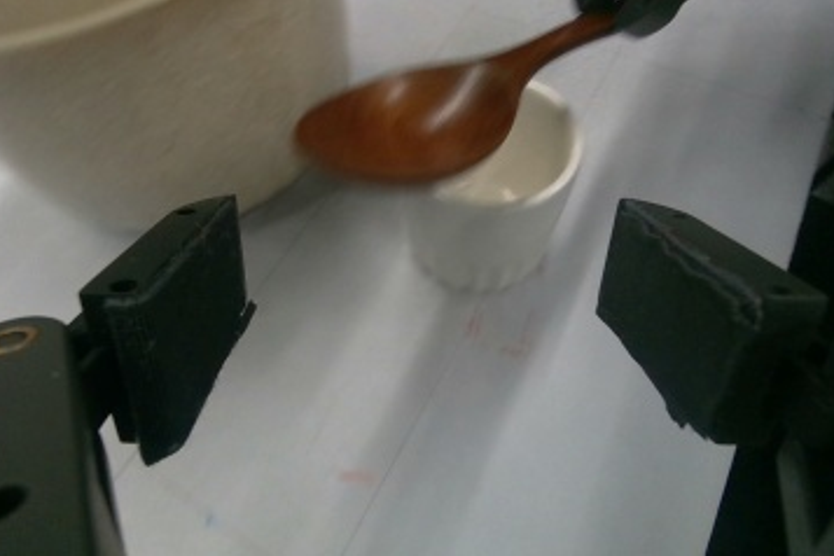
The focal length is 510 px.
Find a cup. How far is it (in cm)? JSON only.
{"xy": [482, 225], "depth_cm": 17.2}
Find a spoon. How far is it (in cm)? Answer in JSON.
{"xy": [412, 127], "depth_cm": 14.8}
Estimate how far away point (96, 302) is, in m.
0.072
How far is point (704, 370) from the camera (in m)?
0.079
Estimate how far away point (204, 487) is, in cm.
19.9
